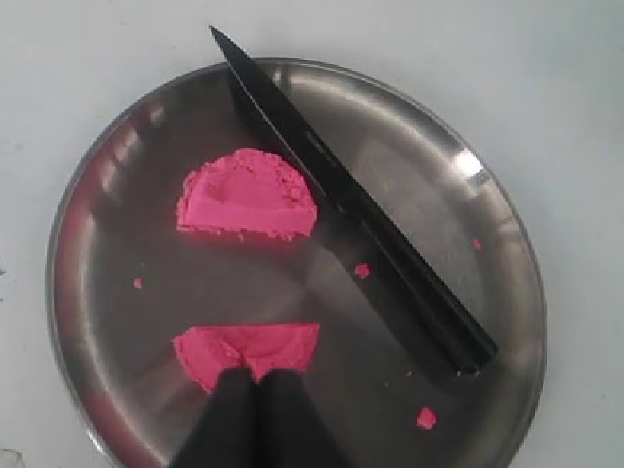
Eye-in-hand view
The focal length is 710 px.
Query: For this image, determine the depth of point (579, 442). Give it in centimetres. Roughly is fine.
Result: 40 centimetres
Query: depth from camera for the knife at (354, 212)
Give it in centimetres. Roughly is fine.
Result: 39 centimetres
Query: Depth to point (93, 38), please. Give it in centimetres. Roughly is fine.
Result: 39 centimetres
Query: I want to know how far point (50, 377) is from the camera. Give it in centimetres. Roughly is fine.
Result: 32 centimetres
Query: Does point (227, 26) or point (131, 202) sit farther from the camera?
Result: Point (227, 26)
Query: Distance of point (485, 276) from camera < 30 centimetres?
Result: No
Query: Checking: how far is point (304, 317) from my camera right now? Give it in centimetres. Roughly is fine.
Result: 37 centimetres
